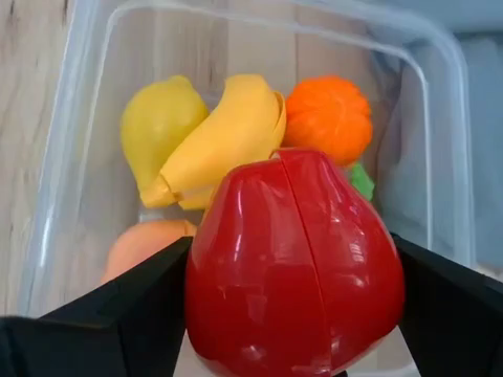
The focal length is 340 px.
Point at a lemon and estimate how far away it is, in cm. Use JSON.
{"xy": [152, 119], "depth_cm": 15.1}
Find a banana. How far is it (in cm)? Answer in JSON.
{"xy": [225, 132], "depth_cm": 13.5}
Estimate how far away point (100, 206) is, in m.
0.18
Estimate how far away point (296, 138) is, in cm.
17.6
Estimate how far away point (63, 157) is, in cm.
11.7
